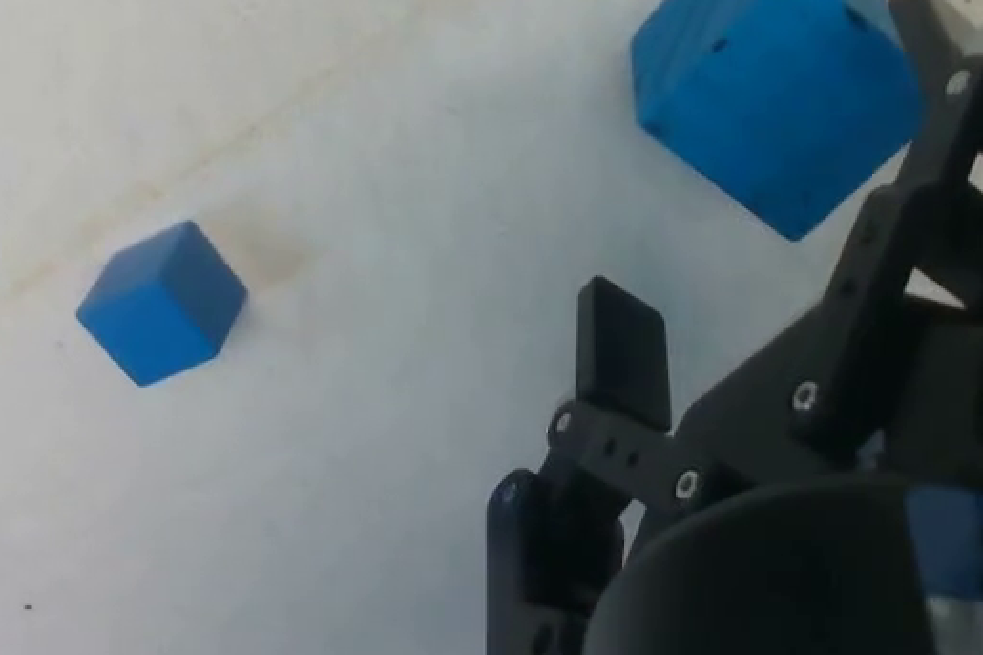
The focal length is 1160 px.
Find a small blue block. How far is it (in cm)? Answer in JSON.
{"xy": [163, 306], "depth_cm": 30.9}
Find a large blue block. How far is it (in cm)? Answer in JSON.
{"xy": [773, 75], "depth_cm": 24.5}
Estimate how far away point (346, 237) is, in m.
0.332
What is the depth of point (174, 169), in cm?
31.9
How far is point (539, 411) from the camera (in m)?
0.368
